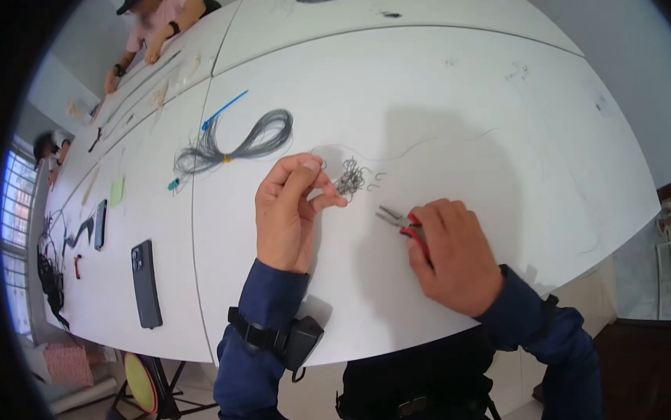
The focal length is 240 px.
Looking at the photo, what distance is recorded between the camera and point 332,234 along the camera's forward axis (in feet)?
0.993

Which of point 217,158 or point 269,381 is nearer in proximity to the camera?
point 269,381

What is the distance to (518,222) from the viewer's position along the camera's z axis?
0.267m

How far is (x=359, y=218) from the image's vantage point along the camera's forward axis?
0.300 meters

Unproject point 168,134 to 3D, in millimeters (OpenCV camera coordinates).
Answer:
(-391, -178, 433)

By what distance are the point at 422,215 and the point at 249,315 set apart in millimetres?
216

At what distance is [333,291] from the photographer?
0.282m

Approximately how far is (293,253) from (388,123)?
0.777 feet

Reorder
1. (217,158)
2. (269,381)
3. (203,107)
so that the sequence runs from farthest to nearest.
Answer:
(203,107) > (217,158) > (269,381)

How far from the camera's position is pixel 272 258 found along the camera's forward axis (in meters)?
0.220

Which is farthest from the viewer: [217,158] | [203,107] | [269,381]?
[203,107]

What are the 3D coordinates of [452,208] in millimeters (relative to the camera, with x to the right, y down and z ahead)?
(125, -3, 236)

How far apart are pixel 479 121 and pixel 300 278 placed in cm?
36.4

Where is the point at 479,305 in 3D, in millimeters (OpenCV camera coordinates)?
(144, 95, 195)

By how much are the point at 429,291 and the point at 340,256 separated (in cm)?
11.7

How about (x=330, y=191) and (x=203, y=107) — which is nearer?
(x=330, y=191)

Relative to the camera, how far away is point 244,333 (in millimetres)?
220

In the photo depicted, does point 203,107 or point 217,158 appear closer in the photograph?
point 217,158

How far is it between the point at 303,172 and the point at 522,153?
13.58 inches

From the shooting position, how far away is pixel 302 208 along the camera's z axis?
271 mm

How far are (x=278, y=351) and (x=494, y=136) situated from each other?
43.8 cm

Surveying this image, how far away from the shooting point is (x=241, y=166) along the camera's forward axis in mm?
353

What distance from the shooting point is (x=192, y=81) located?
463 millimetres
